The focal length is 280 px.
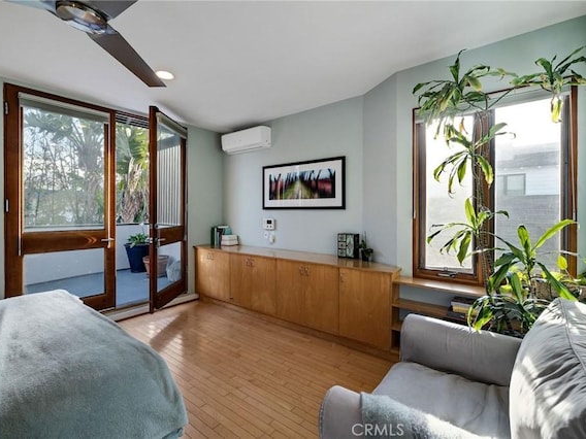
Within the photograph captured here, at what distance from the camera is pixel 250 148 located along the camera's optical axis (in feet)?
13.2

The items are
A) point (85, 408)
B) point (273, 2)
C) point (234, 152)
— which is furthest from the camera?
point (234, 152)

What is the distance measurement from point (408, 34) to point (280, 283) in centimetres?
255

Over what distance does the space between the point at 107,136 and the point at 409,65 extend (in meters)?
3.35

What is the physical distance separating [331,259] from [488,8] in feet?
7.68

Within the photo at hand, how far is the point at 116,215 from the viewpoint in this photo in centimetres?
339

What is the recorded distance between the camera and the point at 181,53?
2.24 metres

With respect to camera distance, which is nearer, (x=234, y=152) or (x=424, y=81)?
(x=424, y=81)

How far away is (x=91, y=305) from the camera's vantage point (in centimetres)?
324

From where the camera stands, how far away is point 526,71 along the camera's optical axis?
197cm

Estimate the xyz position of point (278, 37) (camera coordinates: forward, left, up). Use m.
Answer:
(2.03, 0.11, 1.30)

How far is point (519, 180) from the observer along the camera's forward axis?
210 cm

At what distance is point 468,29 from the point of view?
76.4 inches

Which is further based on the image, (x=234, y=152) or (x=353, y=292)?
(x=234, y=152)

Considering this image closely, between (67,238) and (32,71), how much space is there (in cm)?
160

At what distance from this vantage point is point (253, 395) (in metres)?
2.02

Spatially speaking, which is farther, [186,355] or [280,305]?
[280,305]

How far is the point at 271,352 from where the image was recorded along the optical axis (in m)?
2.64

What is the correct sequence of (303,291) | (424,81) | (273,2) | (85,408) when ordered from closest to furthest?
(85,408) < (273,2) < (424,81) < (303,291)

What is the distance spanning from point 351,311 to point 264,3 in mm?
2471

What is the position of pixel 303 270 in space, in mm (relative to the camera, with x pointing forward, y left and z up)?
(2984, -117, -541)

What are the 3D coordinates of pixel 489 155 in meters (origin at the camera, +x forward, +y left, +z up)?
(2.19, -1.55, 0.51)

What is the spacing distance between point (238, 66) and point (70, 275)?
2.89 metres
